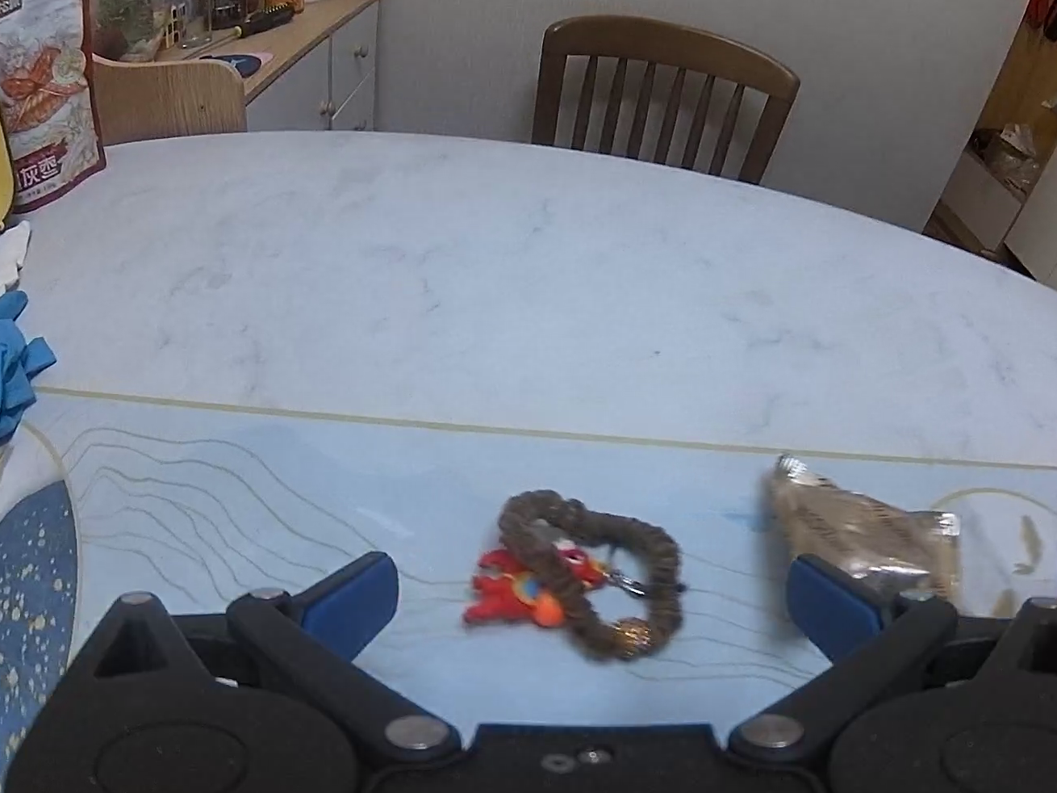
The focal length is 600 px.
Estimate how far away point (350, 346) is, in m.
0.292
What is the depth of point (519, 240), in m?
0.380
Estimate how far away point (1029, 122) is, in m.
2.057
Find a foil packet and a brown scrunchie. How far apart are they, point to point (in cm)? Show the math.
Foil packet: at (898, 551), depth ≈ 22.0 cm
Brown scrunchie: at (629, 638), depth ≈ 21.0 cm
Gap in the image plane ≈ 11.4 cm
Depth gap = 22.0 - 21.0 = 1.0 cm
Distance = √(gap in the image plane² + depth gap²) = √(11.4² + 1.0²) = 11.4 cm
